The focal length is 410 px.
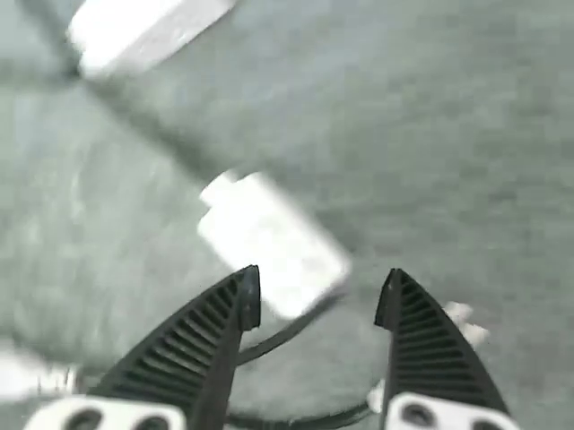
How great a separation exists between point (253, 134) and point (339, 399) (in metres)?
0.114

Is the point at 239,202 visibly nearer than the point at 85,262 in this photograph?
Yes

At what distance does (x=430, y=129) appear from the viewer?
14.8 cm

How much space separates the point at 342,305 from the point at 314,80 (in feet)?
0.287

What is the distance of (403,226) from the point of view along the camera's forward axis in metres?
0.154

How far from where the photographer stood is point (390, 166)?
0.152 metres

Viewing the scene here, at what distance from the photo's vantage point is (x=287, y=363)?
0.170 metres

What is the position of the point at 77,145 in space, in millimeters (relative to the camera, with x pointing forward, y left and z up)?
(165, 83, 26)

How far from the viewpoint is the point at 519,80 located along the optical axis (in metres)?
0.142

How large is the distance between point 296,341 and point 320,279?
4.1cm

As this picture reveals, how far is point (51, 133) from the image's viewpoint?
16.5cm

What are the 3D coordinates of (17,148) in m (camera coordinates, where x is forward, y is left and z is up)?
(0.168, 0.109, 0.026)

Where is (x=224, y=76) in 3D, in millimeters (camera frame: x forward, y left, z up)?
(154, 22, 51)

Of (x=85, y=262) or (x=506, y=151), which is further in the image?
(x=85, y=262)

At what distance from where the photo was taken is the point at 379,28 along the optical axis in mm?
145

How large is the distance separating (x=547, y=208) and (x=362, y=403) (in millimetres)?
104

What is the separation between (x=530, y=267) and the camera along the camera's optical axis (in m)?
0.151

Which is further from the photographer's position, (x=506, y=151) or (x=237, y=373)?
(x=237, y=373)

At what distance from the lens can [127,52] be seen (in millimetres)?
140

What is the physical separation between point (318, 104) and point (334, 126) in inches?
0.39

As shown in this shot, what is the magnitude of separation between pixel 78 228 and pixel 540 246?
7.14 inches
